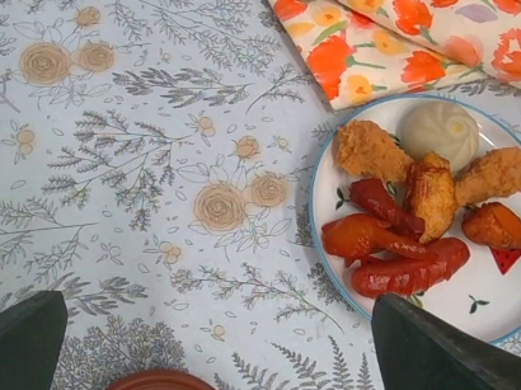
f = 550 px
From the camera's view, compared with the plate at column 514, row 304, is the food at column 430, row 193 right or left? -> Left
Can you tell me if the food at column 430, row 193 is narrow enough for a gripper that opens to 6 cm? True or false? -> True
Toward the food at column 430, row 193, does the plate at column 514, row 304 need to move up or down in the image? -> Up
